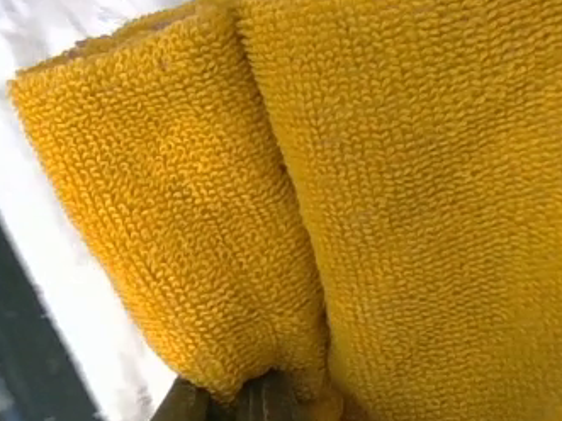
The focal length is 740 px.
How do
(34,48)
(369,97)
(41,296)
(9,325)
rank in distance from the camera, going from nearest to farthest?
(369,97) < (34,48) < (41,296) < (9,325)

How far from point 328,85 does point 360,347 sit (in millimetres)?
46

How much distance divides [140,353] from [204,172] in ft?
0.386

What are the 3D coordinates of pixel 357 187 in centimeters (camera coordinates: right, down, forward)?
(1.2, -0.4, 12.0)

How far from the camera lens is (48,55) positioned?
20.5cm

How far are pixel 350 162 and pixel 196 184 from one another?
0.026m

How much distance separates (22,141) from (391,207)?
144 mm

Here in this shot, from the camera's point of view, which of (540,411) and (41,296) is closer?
(540,411)

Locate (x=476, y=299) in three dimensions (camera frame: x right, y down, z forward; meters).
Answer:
(0.033, 0.015, 0.124)

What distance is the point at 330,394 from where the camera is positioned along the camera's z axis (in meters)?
0.139

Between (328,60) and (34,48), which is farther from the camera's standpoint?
(34,48)

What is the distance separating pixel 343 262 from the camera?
126mm

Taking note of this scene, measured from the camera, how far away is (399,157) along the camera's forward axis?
0.117 metres

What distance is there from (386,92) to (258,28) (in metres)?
0.022

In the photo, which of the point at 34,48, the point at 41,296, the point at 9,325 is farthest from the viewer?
the point at 9,325

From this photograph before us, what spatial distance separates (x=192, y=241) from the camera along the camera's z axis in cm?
12.4

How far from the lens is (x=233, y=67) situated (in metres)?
0.120

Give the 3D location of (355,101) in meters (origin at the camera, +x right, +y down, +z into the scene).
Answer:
(0.011, -0.017, 0.115)

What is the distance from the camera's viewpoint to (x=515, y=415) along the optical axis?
0.128 meters

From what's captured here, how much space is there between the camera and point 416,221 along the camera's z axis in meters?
0.121

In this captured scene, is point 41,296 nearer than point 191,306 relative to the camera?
No

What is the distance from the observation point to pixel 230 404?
12.5 cm
